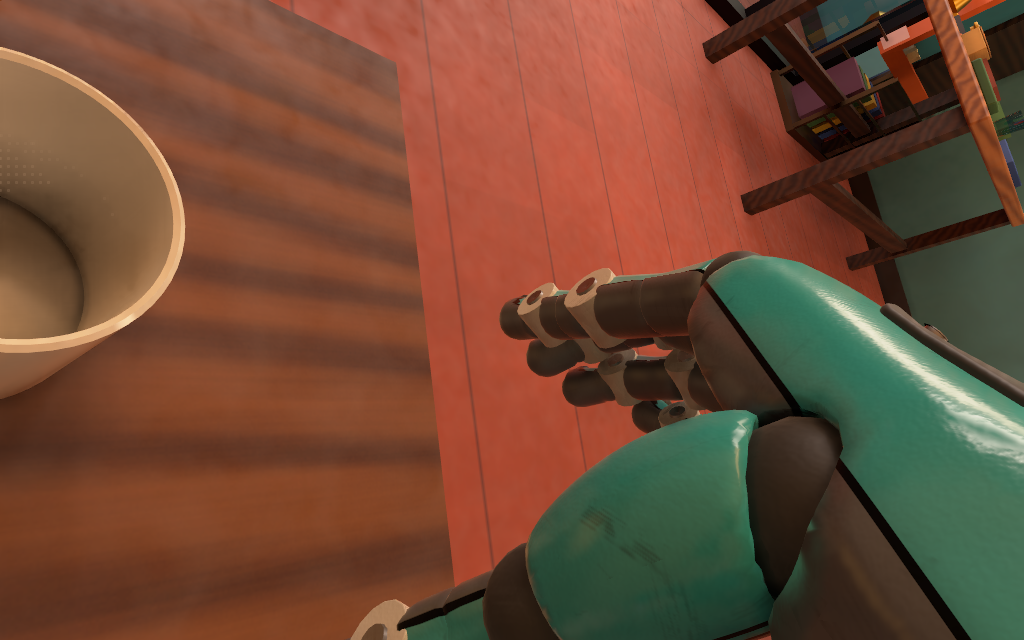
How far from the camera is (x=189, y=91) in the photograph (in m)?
0.359

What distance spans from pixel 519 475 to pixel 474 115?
0.741m

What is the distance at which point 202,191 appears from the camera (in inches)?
13.74

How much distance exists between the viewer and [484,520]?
1.058 m

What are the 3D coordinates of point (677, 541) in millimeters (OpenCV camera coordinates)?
(14, 19, 55)

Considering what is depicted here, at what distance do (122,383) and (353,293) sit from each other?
0.144 metres

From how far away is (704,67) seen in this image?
2.622 m

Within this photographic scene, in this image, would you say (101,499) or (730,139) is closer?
(101,499)

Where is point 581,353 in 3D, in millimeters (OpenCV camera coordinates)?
(15, 7, 138)

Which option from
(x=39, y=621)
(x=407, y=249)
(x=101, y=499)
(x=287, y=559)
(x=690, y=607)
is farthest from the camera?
(x=407, y=249)

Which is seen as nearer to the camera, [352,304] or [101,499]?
[101,499]

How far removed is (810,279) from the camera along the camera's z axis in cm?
7.5

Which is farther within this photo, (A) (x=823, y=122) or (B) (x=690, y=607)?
(A) (x=823, y=122)

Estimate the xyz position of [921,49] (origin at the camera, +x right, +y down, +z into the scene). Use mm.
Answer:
(2213, -1462, 3461)

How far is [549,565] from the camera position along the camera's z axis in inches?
2.48

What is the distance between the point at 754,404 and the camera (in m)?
0.064

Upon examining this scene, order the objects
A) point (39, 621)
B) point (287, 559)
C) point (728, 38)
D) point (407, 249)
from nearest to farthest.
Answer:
point (39, 621) < point (287, 559) < point (407, 249) < point (728, 38)

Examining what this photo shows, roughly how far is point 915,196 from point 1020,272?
0.734 m

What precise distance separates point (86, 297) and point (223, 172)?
0.109 metres

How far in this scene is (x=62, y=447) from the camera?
27.1 cm

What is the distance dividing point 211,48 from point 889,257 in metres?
3.818

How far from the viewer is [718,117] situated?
258.0cm

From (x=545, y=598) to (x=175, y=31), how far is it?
1.330 ft
